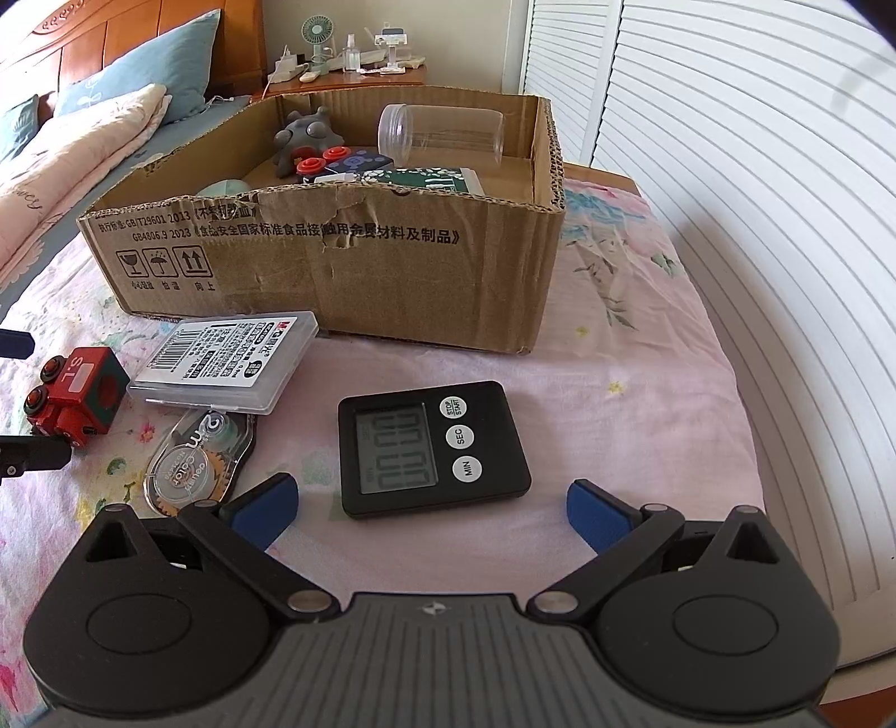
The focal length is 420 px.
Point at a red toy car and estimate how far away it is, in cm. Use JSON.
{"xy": [76, 402], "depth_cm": 13.9}
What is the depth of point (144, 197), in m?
0.20
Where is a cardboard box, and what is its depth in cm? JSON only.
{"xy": [430, 266], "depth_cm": 15.5}
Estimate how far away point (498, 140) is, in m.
0.28
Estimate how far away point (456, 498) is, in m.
0.14
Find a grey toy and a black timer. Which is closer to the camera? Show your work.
Grey toy: at (312, 130), depth ≈ 27.4 cm
Black timer: at (440, 446), depth ≈ 15.5 cm
Compare the depths: 15.5 < 27.4
Closer: black timer
